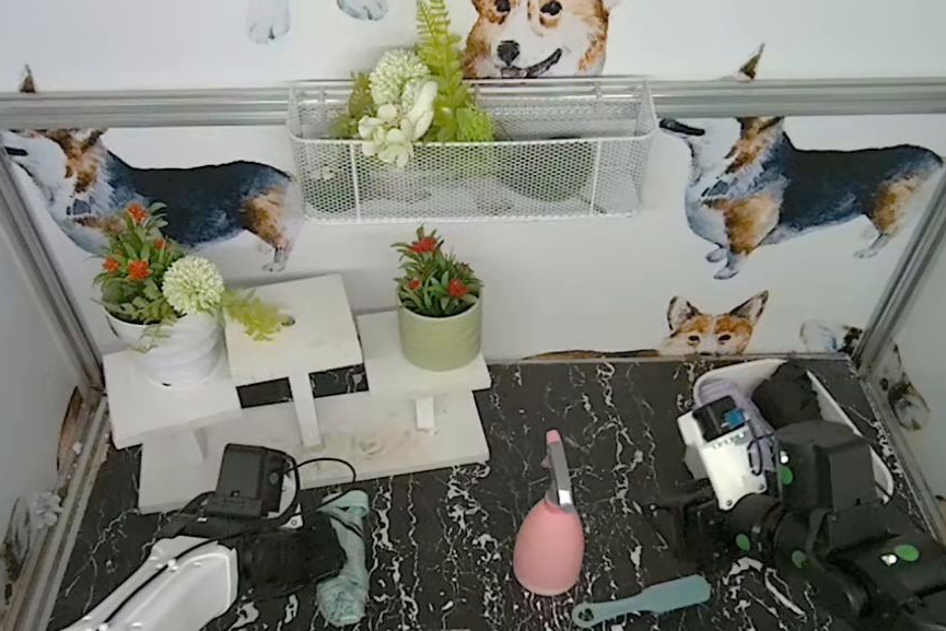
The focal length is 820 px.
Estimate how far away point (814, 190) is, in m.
1.069
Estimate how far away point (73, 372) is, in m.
1.229
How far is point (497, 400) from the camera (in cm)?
120.3
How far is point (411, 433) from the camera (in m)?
1.145
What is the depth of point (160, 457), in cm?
112.0
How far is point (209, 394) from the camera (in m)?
1.004
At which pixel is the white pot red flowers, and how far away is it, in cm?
(170, 311), 89.9 cm
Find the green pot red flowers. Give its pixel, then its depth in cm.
(440, 298), 92.6 cm
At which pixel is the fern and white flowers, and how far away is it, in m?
(408, 100), 0.804 m
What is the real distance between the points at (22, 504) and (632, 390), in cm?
86.2
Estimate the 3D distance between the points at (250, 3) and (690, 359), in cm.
78.0
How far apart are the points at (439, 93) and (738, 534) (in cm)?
50.5
